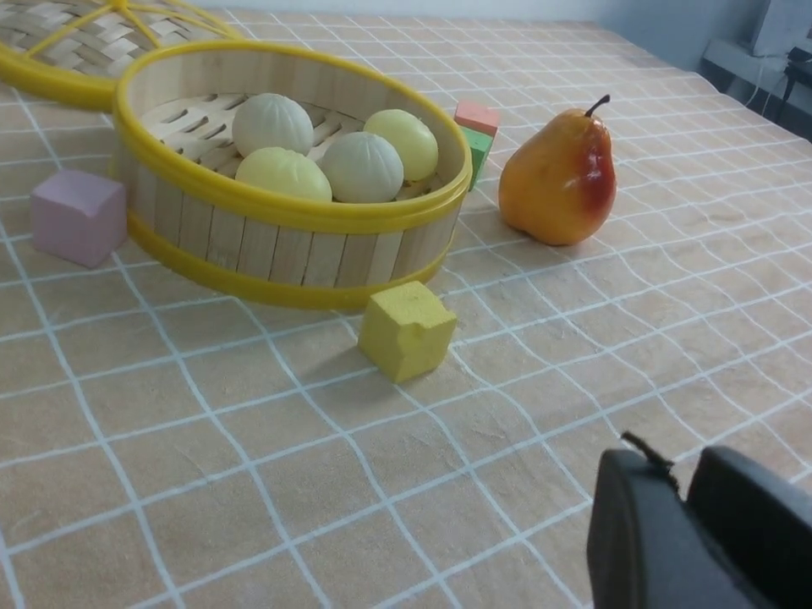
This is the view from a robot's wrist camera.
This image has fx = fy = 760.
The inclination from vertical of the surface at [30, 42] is 74°.
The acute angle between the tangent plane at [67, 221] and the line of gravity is 1°.
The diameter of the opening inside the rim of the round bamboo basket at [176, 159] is 0.218 m.
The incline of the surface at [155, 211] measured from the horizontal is 89°.
